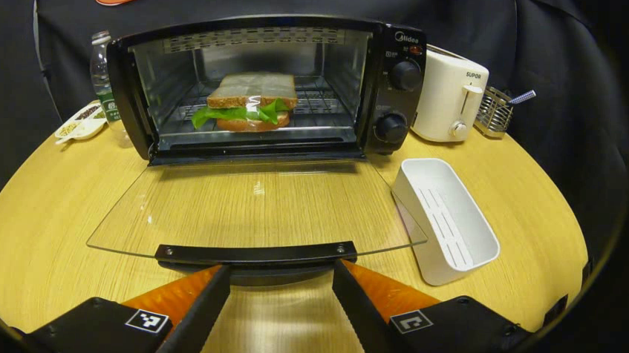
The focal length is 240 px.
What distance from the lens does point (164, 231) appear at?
20.4 centimetres

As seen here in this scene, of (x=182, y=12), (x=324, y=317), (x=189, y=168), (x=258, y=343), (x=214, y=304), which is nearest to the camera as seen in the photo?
(x=214, y=304)

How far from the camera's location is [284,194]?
10.09 inches

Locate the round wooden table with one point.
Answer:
(36, 219)

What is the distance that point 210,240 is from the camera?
0.669 ft

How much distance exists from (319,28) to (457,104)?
0.785 feet

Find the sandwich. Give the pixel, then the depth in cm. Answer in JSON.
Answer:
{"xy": [252, 102], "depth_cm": 24.4}

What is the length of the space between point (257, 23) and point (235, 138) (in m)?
0.149

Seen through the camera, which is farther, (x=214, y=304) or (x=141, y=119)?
(x=141, y=119)

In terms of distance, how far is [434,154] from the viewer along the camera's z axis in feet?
1.090

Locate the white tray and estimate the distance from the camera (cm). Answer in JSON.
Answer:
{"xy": [446, 220], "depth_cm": 22.9}

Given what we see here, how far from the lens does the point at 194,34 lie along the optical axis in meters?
0.158

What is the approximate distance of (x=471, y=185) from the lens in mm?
284

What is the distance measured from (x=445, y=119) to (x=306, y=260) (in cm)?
30.7

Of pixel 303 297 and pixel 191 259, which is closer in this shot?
pixel 191 259

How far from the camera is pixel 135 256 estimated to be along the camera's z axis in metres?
0.174

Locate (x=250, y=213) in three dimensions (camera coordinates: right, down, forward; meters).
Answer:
(-0.064, 0.043, 0.234)

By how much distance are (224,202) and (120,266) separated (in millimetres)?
143

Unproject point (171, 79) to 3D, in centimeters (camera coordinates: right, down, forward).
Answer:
(-19.8, -15.5, 26.3)

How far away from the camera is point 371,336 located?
0.262 feet
